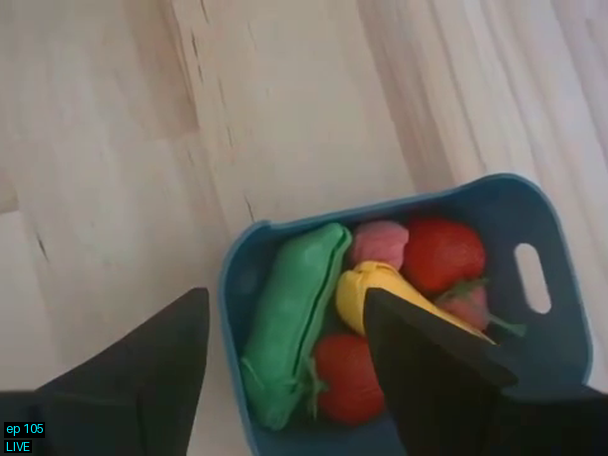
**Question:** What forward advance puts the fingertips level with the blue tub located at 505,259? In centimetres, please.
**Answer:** Still 8.3 cm.

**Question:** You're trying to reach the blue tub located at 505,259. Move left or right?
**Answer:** right

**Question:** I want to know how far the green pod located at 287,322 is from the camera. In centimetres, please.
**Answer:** Approximately 17.4 cm.

